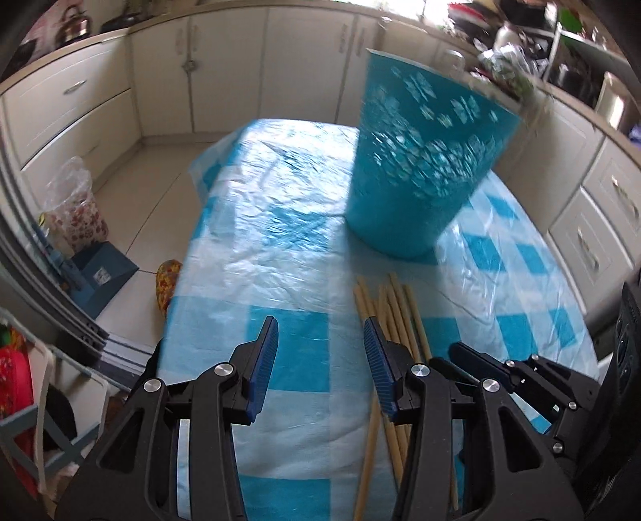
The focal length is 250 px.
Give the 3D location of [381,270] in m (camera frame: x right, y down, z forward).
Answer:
(0.053, 0.008, 0.204)

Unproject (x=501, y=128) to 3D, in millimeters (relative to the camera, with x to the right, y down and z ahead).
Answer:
(111, -81, 103)

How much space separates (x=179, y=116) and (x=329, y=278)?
4.305 feet

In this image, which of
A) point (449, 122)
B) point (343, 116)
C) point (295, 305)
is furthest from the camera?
point (343, 116)

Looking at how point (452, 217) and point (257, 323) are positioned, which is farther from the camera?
point (452, 217)

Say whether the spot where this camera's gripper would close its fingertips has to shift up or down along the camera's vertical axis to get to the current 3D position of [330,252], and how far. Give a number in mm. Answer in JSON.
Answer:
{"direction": "up", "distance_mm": 42}

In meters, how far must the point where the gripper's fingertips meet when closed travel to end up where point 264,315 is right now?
0.047

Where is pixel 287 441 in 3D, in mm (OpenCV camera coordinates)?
(-17, 101, 111)

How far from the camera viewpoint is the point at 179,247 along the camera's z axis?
69.8cm

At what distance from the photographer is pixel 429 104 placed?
109 mm

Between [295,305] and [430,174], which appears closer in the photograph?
[430,174]

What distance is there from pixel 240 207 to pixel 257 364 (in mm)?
170

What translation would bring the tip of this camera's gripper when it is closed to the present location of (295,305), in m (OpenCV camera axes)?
(-0.016, -0.003, 0.039)

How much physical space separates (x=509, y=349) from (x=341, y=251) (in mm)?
186

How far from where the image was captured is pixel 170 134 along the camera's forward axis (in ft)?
3.422

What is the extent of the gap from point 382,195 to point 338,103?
3.353ft

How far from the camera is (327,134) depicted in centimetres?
35.5

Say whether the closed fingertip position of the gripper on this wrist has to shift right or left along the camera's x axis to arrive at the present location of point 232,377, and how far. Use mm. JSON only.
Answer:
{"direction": "left", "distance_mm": 29}

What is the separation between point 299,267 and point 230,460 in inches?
6.10

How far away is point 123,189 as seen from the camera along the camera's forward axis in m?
0.834

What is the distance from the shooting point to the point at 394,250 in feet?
0.690

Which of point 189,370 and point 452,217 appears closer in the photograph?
point 189,370

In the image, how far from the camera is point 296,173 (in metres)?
0.271

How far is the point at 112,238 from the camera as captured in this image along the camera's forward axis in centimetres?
67.2

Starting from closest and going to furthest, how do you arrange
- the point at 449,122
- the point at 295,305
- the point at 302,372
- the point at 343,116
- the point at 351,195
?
the point at 449,122, the point at 302,372, the point at 295,305, the point at 351,195, the point at 343,116

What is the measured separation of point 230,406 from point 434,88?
170mm

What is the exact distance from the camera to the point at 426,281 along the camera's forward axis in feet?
0.668
